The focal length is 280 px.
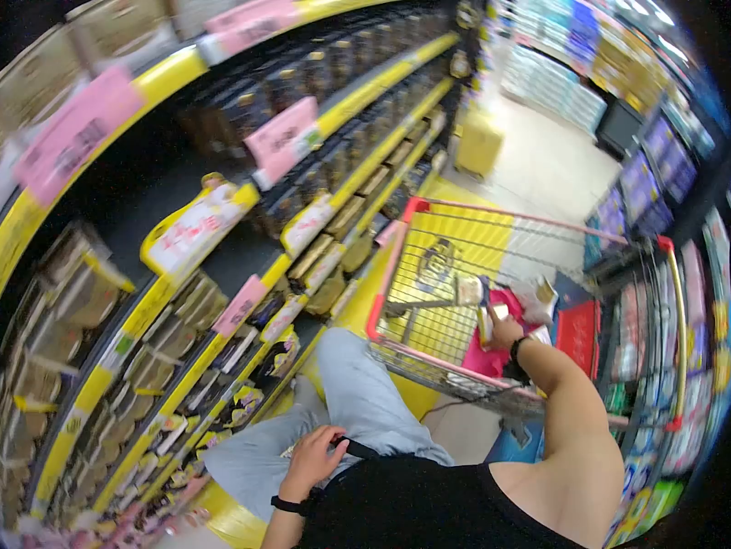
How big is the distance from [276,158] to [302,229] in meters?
0.22

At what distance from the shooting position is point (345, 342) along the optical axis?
695 mm

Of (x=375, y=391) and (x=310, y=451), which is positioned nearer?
(x=310, y=451)

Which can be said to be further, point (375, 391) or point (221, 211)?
point (375, 391)

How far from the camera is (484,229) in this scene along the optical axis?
5.102 ft

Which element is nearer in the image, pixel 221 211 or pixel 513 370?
pixel 221 211

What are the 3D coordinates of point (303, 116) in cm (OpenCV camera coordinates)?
(-10.3, -28.2, 43.5)

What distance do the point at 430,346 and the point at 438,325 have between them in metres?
0.07

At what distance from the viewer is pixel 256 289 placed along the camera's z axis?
1.928 feet

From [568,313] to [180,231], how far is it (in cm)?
94.5

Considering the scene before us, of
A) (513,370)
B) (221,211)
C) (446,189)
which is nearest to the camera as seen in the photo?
(221,211)

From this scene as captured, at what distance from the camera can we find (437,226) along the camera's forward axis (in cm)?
148.2

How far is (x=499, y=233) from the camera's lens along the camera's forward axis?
1.61 metres

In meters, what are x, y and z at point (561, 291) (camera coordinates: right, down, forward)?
(1.043, 0.098, 1.209)

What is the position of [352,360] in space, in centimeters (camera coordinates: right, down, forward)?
(-2.8, 20.8, 65.8)

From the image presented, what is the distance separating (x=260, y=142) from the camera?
0.39 metres

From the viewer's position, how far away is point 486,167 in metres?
1.49

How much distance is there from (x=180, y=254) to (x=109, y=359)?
0.21 metres

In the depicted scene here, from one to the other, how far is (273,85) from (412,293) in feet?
2.10

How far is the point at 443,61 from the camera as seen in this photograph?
86.9 centimetres

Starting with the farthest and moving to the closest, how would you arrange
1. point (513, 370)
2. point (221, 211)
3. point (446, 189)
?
point (446, 189) > point (513, 370) > point (221, 211)

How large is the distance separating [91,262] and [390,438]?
1.951 feet

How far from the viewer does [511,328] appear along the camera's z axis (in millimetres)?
628
